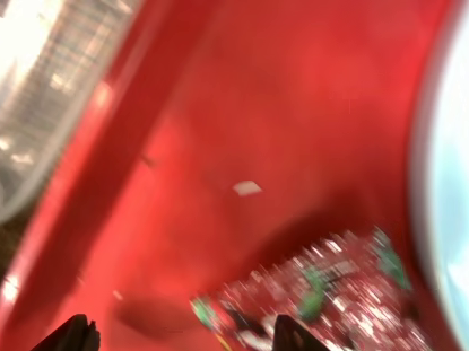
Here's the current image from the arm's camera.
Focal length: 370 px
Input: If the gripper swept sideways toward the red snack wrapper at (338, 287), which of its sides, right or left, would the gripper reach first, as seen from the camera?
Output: left
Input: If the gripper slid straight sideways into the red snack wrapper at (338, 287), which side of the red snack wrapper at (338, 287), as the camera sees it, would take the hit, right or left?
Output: left
